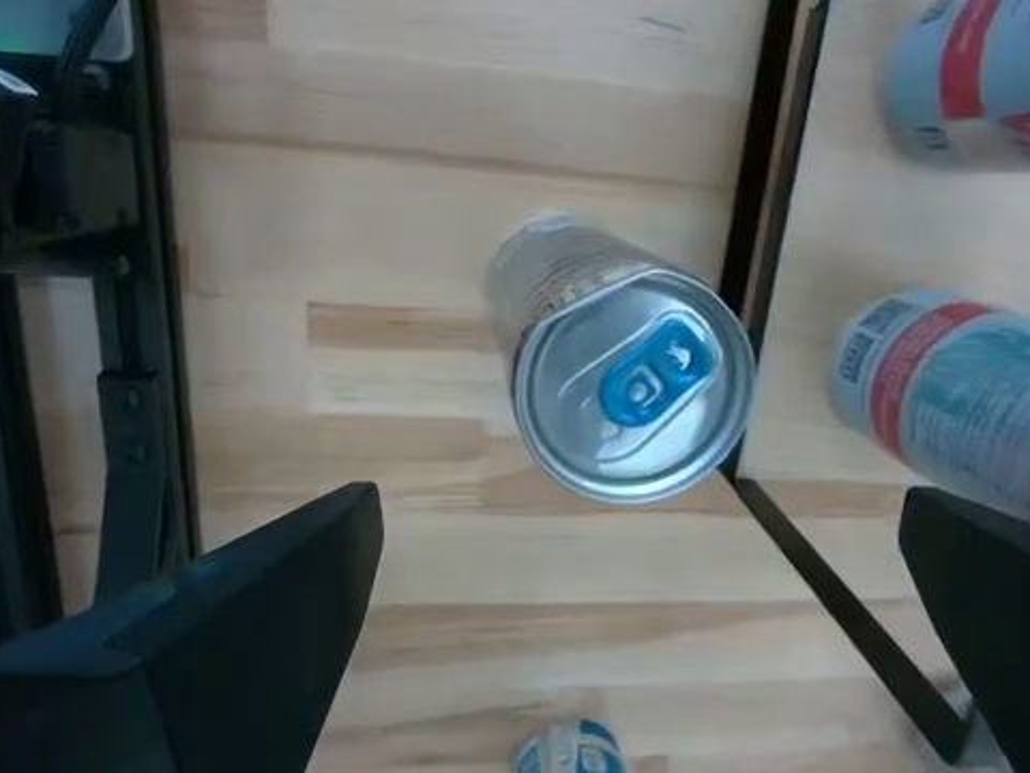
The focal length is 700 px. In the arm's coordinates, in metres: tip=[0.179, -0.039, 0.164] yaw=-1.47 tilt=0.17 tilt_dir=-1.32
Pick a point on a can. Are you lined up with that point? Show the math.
Can: pixel (625, 344)
Going straight down, the gripper lands at: (595, 421)
Gap right in the picture ≈ 0.007 m
Gap up in the picture ≈ 0.016 m
Picture right, in the arm's axes = (cos(yaw), sin(yaw)) = (cos(-1.47), sin(-1.47)) = (0.101, -0.995)
Picture up, in the arm's axes = (-sin(yaw), cos(yaw)) = (0.995, 0.101)
Move = gap right * picture right + gap up * picture up = 0.007 * (0.101, -0.995) + 0.016 * (0.995, 0.101) = (0.017, -0.005) m
Goal = tip + move = (0.179, -0.039) + (0.017, -0.005) = (0.196, -0.044) m
Distance to move = sqrt(0.017^2 + (-0.005)^2) = 0.018 m
Lined up (within 0.02 m)? 0.018 < 0.02, so yes
